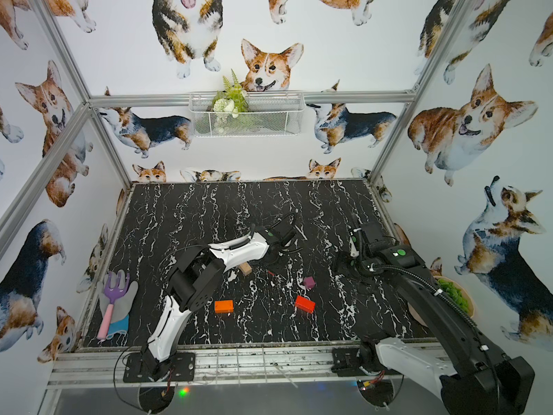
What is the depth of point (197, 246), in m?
0.552
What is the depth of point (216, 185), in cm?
123.2
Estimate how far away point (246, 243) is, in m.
0.628
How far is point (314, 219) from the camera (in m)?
1.102
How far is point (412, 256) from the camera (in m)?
0.537
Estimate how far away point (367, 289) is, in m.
0.905
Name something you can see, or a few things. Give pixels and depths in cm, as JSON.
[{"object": "orange block", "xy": [221, 306], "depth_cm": 85.1}]
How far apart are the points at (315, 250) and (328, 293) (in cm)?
17.0
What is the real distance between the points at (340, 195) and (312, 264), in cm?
39.8
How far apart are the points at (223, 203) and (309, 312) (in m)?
0.566
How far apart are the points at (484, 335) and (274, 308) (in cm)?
54.1
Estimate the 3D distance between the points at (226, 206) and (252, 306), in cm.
44.6
